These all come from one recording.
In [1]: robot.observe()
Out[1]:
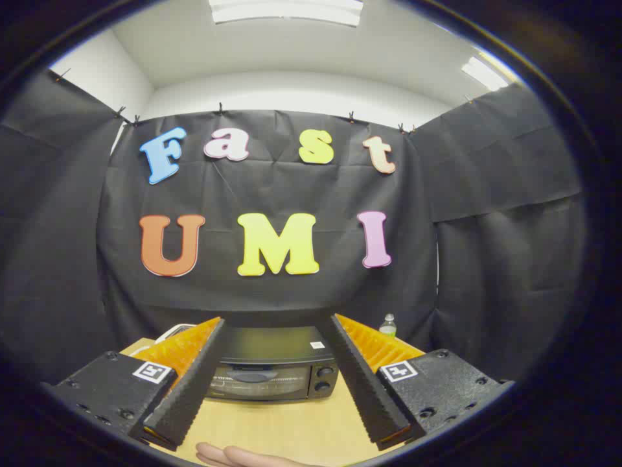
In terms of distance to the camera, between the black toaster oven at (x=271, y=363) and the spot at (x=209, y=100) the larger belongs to the spot at (x=209, y=100).
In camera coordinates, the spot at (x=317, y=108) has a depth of 57.1 inches.
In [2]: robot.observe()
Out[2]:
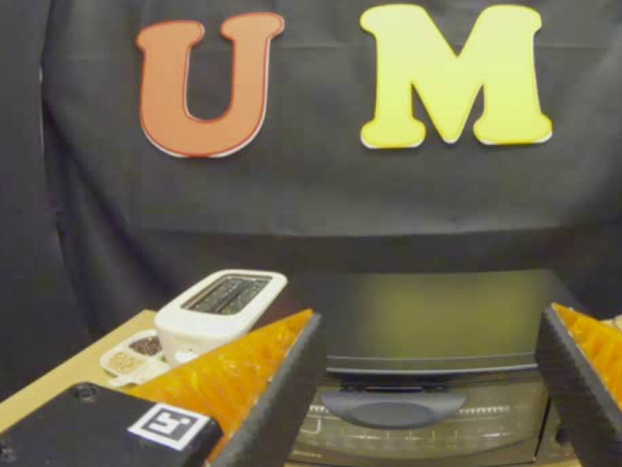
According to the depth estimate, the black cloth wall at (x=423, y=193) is 30.5 inches from the camera.
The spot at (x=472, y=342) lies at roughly 13.7 inches from the camera.
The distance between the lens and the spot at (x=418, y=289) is 19.1 inches.
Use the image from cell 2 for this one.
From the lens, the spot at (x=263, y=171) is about 32.7 inches away.
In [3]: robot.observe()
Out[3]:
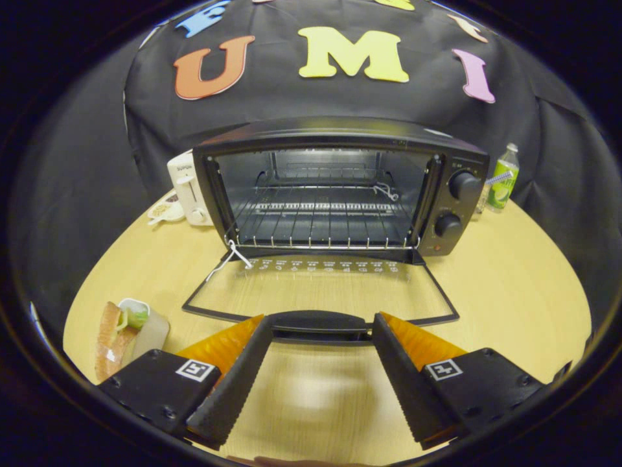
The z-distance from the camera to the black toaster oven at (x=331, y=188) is 15.8 inches.
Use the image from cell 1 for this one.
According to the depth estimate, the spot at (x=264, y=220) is 39.3 inches from the camera.
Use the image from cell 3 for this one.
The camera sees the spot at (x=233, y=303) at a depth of 9.2 inches.
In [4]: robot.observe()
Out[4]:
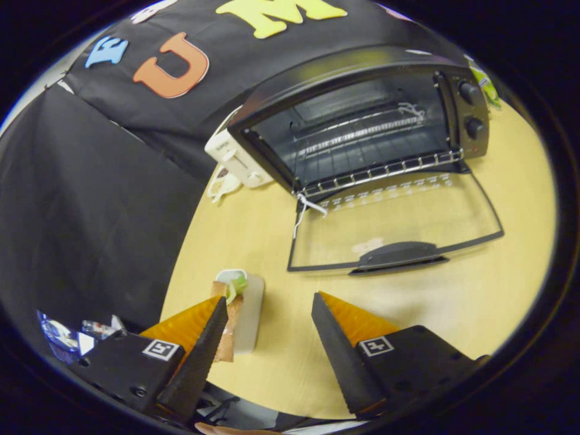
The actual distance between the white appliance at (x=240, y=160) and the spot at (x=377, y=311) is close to 14.2 inches.
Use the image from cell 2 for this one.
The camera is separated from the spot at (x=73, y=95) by 35.3 inches.
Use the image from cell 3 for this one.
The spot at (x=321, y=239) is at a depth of 10.9 inches.
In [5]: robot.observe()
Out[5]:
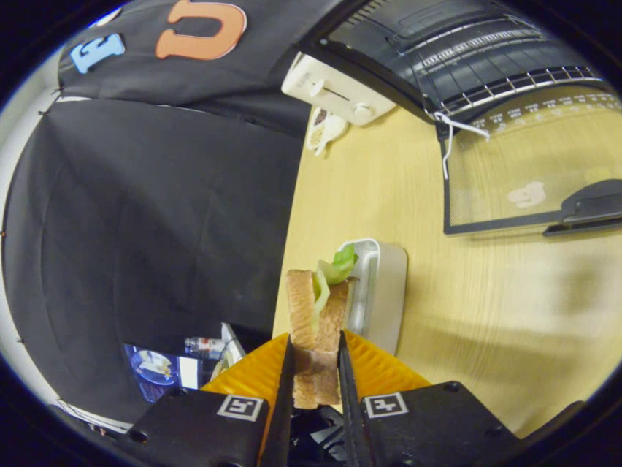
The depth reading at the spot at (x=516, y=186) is 5.7 inches.
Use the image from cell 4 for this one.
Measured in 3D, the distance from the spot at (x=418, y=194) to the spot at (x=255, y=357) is 13.9 inches.
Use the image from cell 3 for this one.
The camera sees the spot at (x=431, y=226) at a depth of 9.1 inches.
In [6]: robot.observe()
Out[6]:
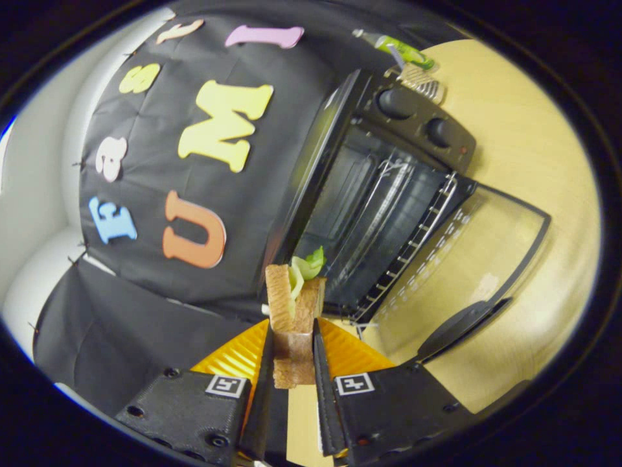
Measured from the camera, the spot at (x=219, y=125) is 24.2 inches away.
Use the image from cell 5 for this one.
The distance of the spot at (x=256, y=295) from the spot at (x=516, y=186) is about 34.7 inches.
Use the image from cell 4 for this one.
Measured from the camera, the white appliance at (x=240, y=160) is 14.2 inches away.
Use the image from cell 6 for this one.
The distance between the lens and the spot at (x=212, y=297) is 35.6 inches.
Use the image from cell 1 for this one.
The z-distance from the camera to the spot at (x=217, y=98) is 50.0 inches.
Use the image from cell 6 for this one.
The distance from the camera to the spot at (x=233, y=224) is 29.4 inches.
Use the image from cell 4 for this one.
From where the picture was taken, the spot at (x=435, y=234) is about 7.6 inches away.
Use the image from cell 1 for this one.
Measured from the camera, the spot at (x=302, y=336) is 21.0 inches away.
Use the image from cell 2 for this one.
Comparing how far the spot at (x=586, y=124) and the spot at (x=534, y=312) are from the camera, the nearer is the spot at (x=534, y=312).
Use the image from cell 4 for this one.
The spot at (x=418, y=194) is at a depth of 9.1 inches.
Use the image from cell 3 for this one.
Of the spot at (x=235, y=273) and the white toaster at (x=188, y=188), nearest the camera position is the spot at (x=235, y=273).
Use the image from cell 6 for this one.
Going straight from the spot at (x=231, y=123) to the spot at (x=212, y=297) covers 34.4 inches.
